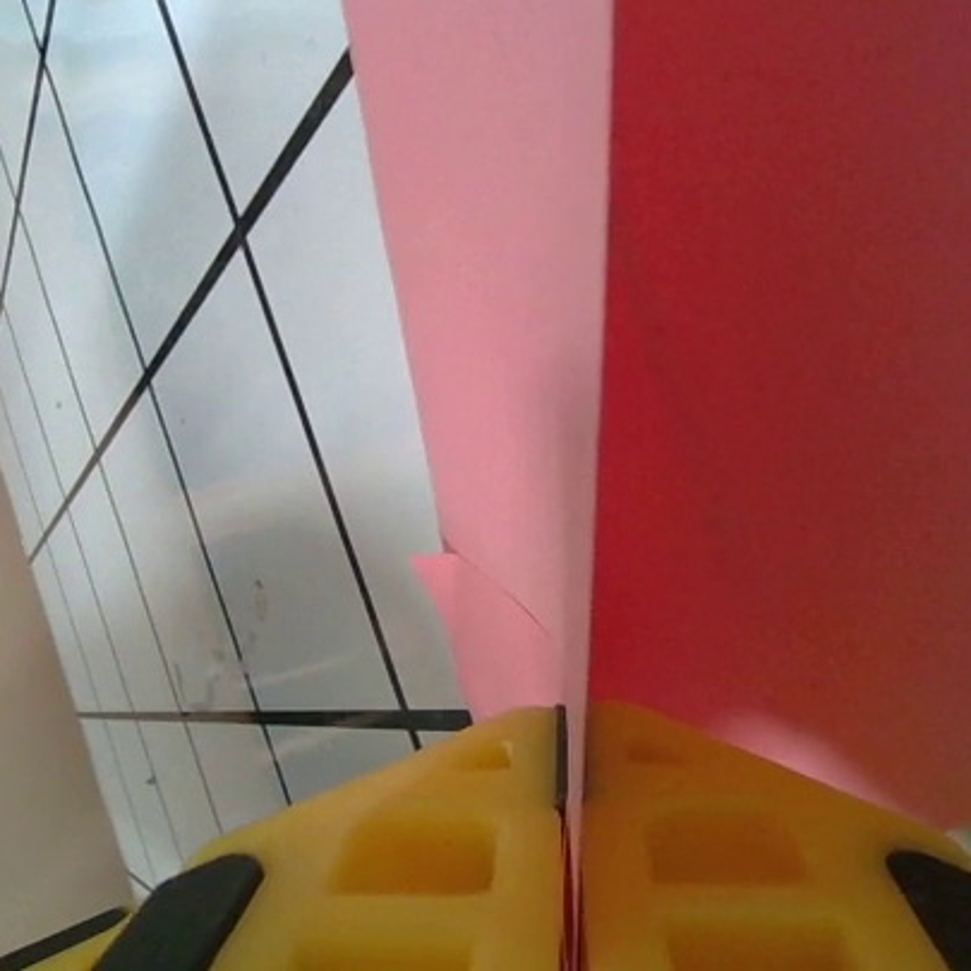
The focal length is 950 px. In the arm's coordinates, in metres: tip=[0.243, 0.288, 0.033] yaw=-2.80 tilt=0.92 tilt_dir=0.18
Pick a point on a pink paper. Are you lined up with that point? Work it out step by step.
Pink paper: at (504, 178)
Where the gripper would land if it went straight down: (719, 676)
Error right in the image ~ -0.037 m
Error up in the image ~ 0.052 m
Image right, in the arm's axes = (cos(yaw), sin(yaw)) = (cos(-2.80), sin(-2.80)) = (-0.942, -0.335)
Image up, in the arm's axes = (-sin(yaw), cos(yaw)) = (0.335, -0.942)
Move = error right * image right + error up * image up = -0.037 * (-0.942, -0.335) + 0.052 * (0.335, -0.942) = (0.052, -0.037) m
Goal = tip + move = (0.243, 0.288) + (0.052, -0.037) = (0.295, 0.251) m
Distance to move = sqrt(0.052**2 + (-0.037)**2) = 0.064 m
Lined up (within 0.02 m)? 0.064 >= 0.02, so no
